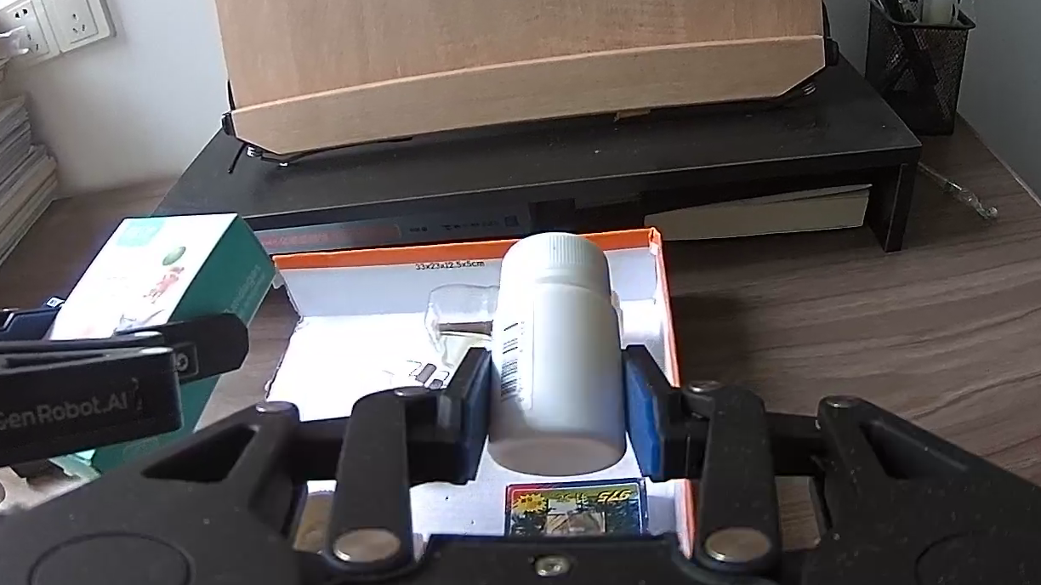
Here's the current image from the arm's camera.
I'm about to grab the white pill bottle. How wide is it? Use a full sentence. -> The width of the white pill bottle is 2.7 centimeters.
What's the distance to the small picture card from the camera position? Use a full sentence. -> The small picture card appears at a camera distance of 23.5 centimeters.
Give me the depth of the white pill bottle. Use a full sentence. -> The camera sees the white pill bottle at a depth of 12.6 centimeters.
